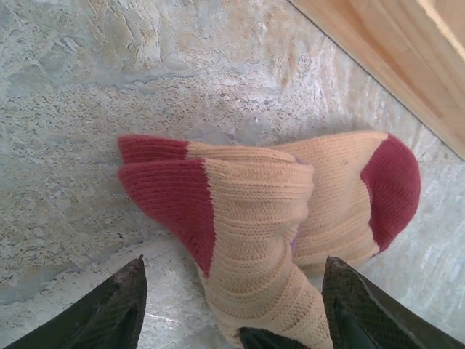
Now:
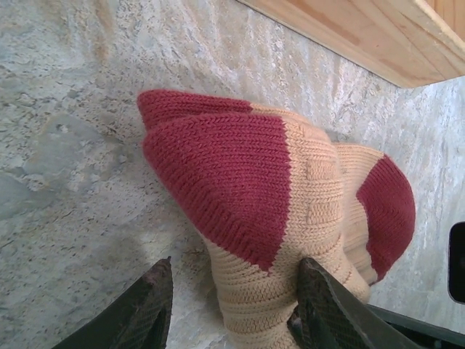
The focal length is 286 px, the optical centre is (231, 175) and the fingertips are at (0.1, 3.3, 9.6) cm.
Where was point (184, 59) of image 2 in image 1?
[324, 98]
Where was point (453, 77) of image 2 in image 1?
out of view
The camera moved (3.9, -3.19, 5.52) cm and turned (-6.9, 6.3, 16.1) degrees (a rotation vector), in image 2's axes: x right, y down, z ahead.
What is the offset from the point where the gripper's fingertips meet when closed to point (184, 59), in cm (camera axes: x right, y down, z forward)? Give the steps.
In image 1: (324, 98)
Lens distortion: small
With the camera's turn undone = (324, 98) rotated by (6.9, -6.3, -16.1) degrees = (264, 43)
Shift in x = 264 - 184 = 80 px
Pixels from centre = 264 - 231 = 33 px
Depth = (focal length * move right - pixels from centre * move ahead) / shift = (286 * 3.9 - 33 * 5.52) / 80 = (1115.4 - 182.16) / 80 = 933.24 / 80 = 11.7 cm
Right of the camera = (x - centre x) * depth / focal length = (184 - 231) * 11.7 / 286 = -1.9 cm
Down from the camera = (y - centre y) * depth / focal length = (59 - 175) * 11.7 / 286 = -4.7 cm
From the fingertips = (right, down, depth) - fingertips = (-1.9, -4.7, 11.7) - (0.1, 3.3, 9.6) = (-2.0, -8.0, 2.1) cm
Between the fingers? no
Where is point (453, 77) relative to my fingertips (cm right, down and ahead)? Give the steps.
In image 1: out of view, so can't triangulate
Estimated depth: about 19.9 cm
Right of the camera: about 15.6 cm
Down from the camera: about -6.9 cm
From the fingertips = (right, down, depth) - fingertips = (15.6, -6.9, 19.9) - (0.1, 3.3, 9.6) = (15.5, -10.2, 10.3) cm
Between the fingers? no
